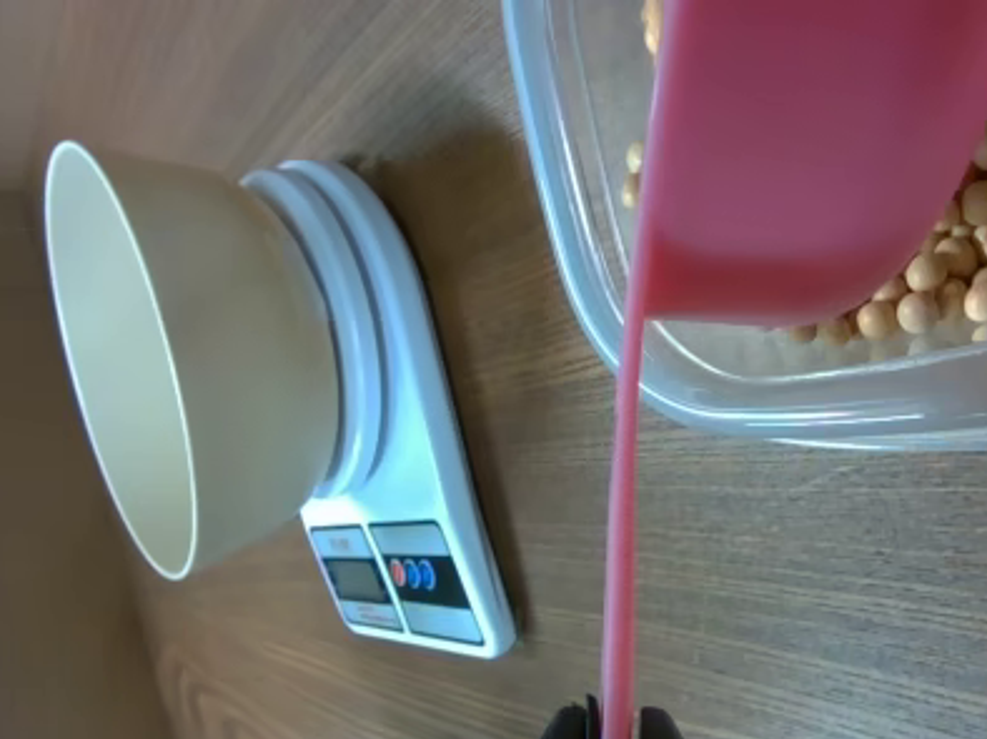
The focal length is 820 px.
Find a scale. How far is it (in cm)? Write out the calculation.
Position in the image: (399, 539)
Opposite edges: (296, 160), (427, 644)
Size in the image = sqrt((427 - 296)^2 + (644 - 160)^2) = 501 px
Physical size ≈ 21.1 cm
Depth = focal length * physical size / size in the image = 820 * 21.1 / 501 = 34.5 cm
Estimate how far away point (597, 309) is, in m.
0.14
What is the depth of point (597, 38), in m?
0.14
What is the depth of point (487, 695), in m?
0.36
